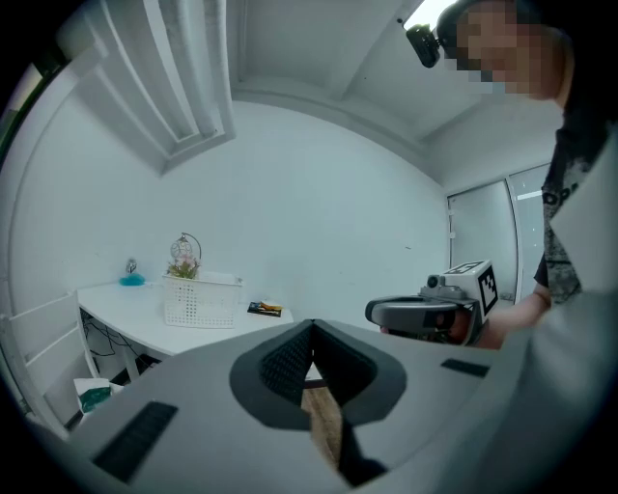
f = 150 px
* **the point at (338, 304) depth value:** 1.095 m
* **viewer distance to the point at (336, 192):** 1.156 m
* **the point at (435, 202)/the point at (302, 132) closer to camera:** the point at (302, 132)
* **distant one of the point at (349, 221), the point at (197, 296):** the point at (349, 221)
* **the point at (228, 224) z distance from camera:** 0.922 m
